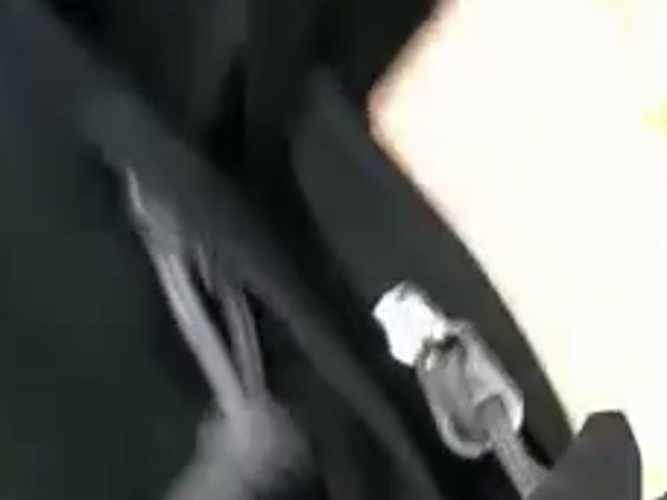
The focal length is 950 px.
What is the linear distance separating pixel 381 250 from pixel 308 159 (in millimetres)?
21

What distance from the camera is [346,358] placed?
0.566 ft

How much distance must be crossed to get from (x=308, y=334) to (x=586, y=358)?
0.089 meters

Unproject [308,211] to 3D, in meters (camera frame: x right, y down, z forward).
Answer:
(-0.004, -0.007, 0.182)

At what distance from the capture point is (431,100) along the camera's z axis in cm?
29.8

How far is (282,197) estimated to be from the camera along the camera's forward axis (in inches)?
7.40

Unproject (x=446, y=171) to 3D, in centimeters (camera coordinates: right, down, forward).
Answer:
(3.3, -2.3, 27.9)

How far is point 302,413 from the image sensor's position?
18.2 cm

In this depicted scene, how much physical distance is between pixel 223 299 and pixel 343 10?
61 mm

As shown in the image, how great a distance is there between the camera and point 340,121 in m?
0.175

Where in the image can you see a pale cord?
[223, 422]

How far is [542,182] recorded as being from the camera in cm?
27.2

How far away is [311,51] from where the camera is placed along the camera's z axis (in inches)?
6.74

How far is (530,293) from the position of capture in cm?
24.8

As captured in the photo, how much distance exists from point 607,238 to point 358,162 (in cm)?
10.9
